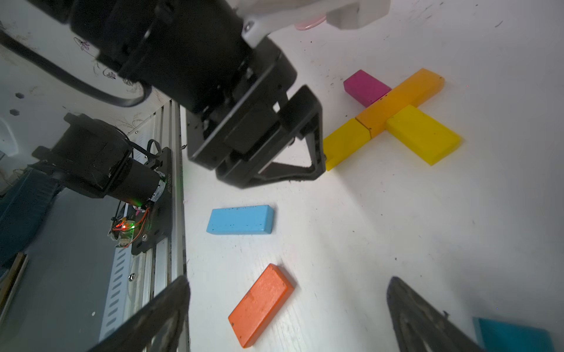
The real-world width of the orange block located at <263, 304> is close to 32 millimetres.
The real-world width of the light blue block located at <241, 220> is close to 31 millimetres.
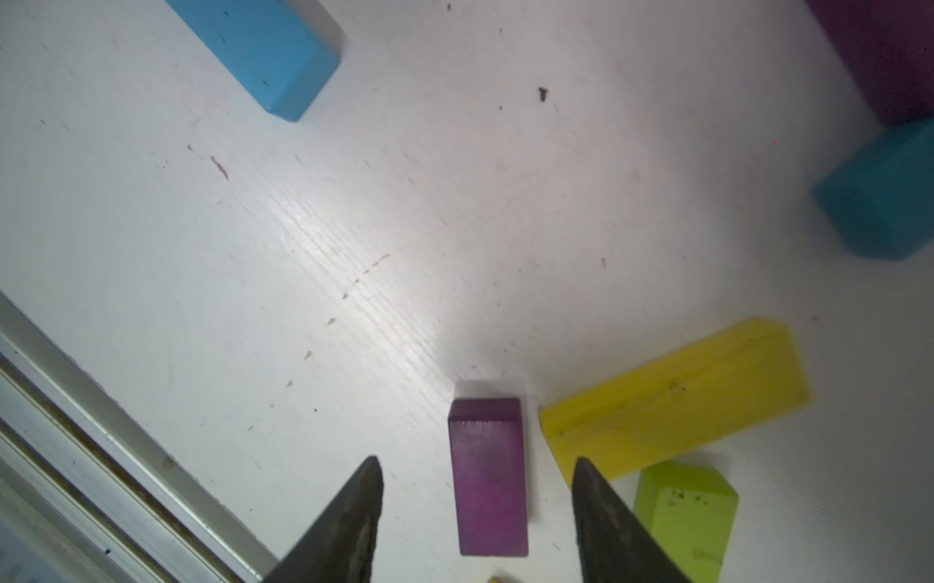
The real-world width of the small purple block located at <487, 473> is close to 28 millimetres.
